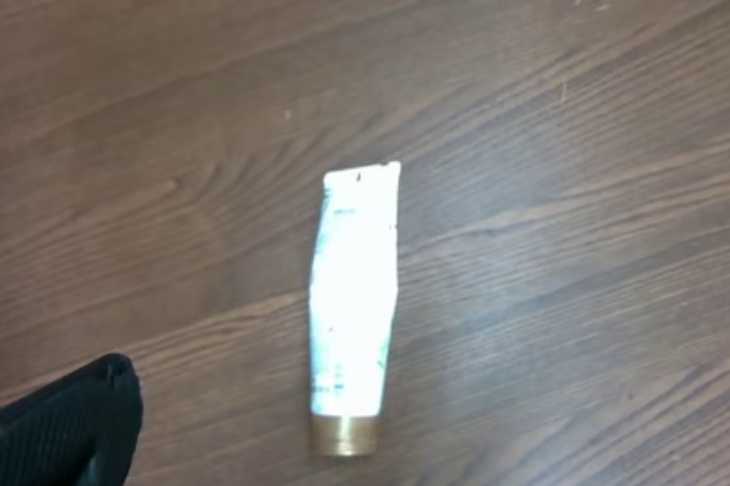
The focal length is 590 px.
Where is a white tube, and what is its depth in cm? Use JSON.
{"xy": [355, 252], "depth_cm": 44.8}
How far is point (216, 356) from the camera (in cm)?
46.0
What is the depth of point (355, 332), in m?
0.430
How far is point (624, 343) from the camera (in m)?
0.460
